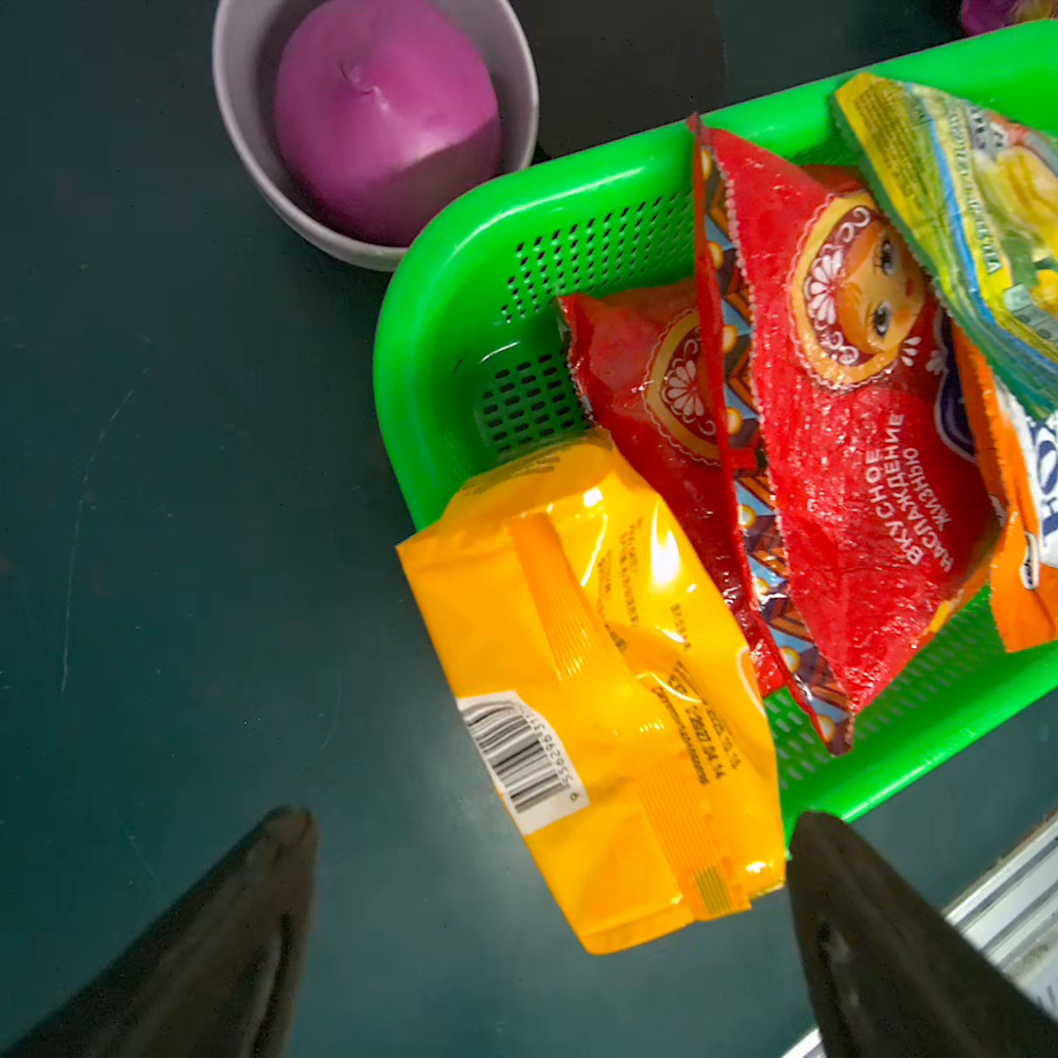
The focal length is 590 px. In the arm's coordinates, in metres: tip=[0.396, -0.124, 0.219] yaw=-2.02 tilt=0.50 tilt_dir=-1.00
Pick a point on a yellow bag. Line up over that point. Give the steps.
Yellow bag: at (594, 676)
Going straight down, the gripper lands at: (485, 699)
Gap right in the picture: about 0.026 m
Gap up in the picture: about 0.007 m
Picture right, in the arm's axes = (cos(yaw), sin(yaw)) = (cos(-2.02), sin(-2.02)) = (-0.434, -0.901)
Picture up, in the arm's axes = (-sin(yaw), cos(yaw)) = (0.901, -0.434)
Move = gap right * picture right + gap up * picture up = 0.026 * (-0.434, -0.901) + 0.007 * (0.901, -0.434) = (-0.005, -0.026) m
Target = tip + move = (0.396, -0.124) + (-0.005, -0.026) = (0.391, -0.150) m
Length of the move = sqrt((-0.005)^2 + (-0.026)^2) = 0.026 m
Lined up before the move (within 0.02 m)? 0.026 >= 0.02, so no
